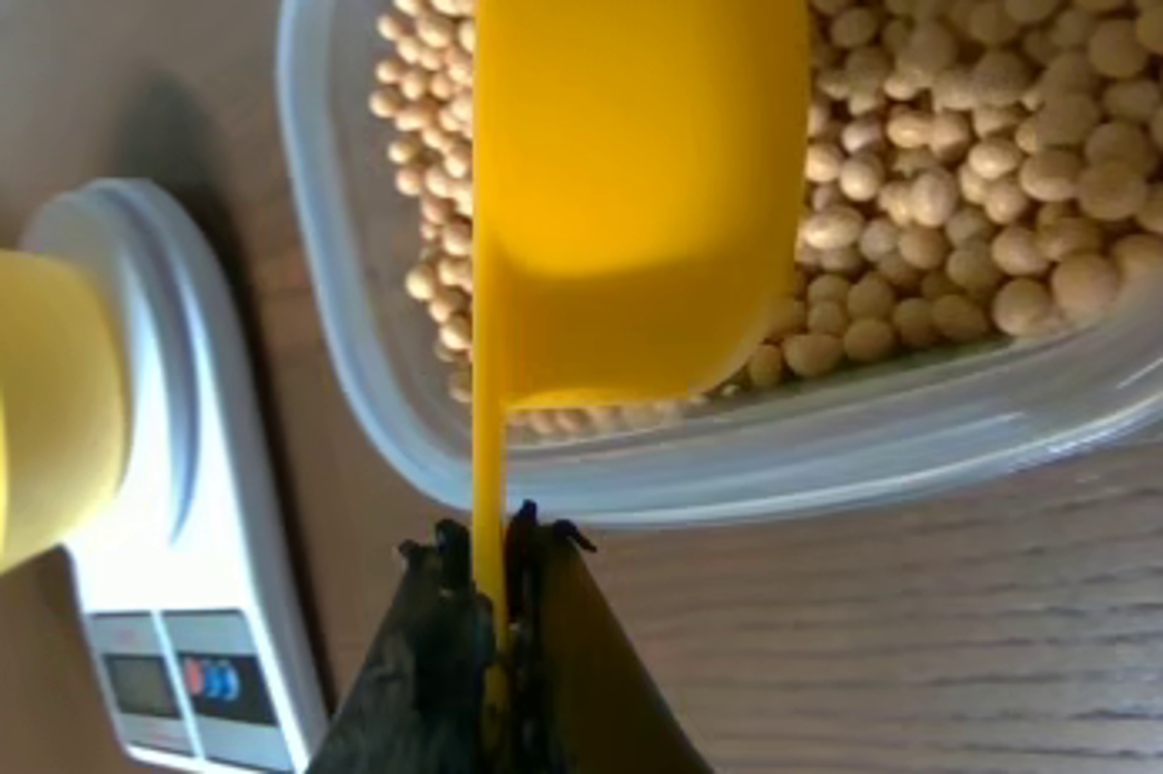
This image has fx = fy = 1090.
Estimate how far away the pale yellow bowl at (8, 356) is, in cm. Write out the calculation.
Actual size: about 10.1 cm
Edges: (1, 251), (19, 562)
Size in pixels = sqrt((19 - 1)^2 + (562 - 251)^2) = 312 px
Distance from the camera = focal length * actual size / size in pixels = 1090 * 10.1 / 312 = 35.3 cm
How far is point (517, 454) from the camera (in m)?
0.174
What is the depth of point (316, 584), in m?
0.354
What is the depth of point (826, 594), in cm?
21.3
